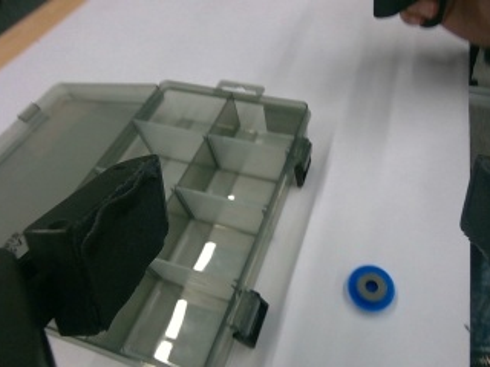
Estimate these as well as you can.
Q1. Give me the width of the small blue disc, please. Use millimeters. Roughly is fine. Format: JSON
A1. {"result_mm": 28}

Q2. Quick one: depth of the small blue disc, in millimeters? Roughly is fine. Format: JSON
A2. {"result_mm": 211}

